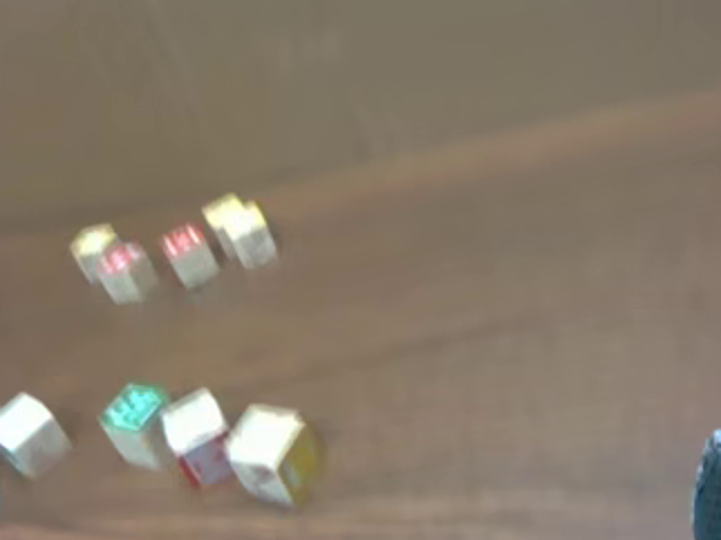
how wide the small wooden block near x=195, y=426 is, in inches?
1.2 inches
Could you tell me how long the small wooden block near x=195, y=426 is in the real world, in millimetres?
47 millimetres
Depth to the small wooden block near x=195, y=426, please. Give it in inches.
14.8 inches
